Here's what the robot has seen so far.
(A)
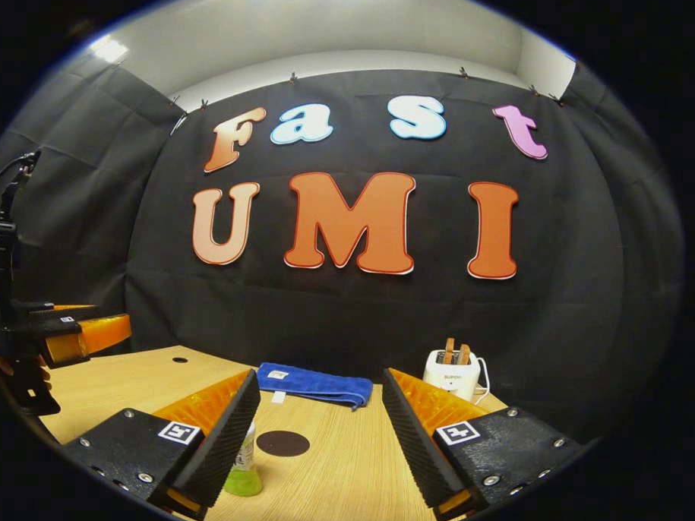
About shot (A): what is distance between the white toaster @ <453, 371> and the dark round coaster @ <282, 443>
33.7 cm
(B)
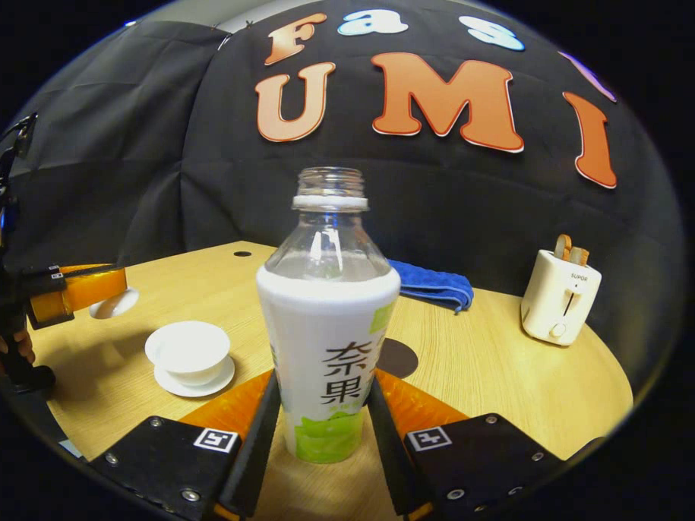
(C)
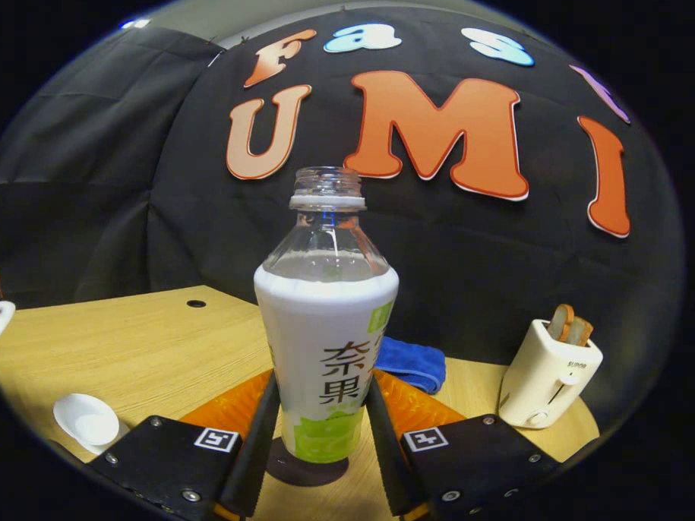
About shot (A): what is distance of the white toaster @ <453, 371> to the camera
37.4 cm
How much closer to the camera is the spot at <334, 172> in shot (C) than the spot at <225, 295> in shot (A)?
57.5 cm
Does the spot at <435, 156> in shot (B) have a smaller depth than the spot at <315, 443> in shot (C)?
No
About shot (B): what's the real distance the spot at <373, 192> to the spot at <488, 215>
26.5 cm
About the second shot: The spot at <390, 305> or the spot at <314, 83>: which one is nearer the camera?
The spot at <390, 305>
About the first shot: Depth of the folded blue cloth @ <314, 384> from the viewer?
52.1 cm
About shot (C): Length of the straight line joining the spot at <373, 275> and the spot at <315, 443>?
11.9 cm
